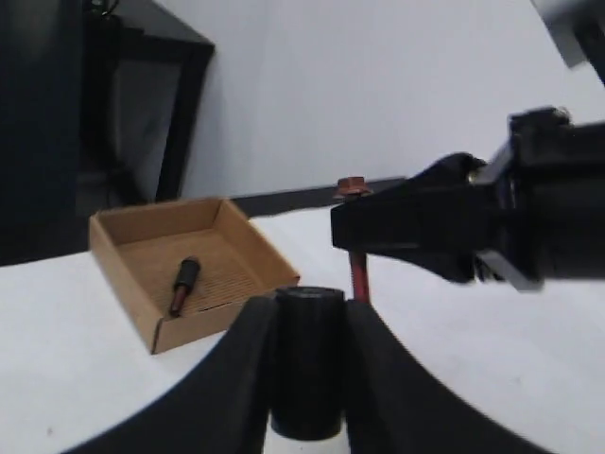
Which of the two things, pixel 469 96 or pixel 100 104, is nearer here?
pixel 469 96

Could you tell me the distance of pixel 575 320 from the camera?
0.638 m

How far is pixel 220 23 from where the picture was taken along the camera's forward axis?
133.3 cm

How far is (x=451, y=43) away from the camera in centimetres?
82.7

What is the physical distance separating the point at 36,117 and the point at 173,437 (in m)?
1.076

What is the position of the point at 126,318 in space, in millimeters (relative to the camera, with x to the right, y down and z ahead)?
(-156, 98, 413)

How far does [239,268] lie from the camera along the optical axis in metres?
0.518

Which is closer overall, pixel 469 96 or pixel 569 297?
pixel 569 297

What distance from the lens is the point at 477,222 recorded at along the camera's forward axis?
0.181 metres

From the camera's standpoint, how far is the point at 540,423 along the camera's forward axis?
1.480ft

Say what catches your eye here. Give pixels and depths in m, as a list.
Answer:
- black sleeve (307, 370): 0.105 m

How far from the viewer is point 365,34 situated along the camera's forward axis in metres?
0.960

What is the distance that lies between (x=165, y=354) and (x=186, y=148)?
1202 millimetres

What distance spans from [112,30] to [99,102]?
964 mm

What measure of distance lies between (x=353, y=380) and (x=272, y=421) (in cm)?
2.3

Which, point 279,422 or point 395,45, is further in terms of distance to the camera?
point 395,45

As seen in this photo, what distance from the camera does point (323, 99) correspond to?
1068 millimetres

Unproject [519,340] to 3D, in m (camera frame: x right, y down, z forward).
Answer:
(0.257, 0.158, 0.560)
